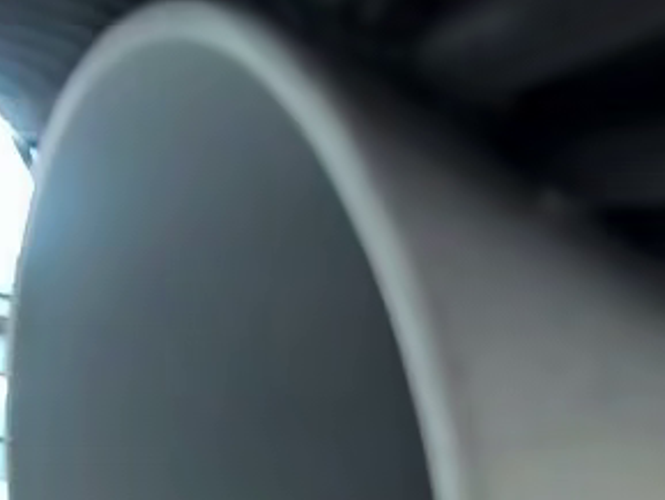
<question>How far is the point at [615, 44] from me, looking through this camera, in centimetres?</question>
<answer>6.5 cm</answer>
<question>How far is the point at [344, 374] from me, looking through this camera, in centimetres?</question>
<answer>11.2 cm</answer>
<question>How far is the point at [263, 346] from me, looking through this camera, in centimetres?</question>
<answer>11.0 cm</answer>
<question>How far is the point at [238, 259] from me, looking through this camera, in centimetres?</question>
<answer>10.4 cm</answer>
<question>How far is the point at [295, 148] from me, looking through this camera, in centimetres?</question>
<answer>9.1 cm</answer>
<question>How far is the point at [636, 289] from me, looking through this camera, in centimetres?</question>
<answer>6.9 cm</answer>
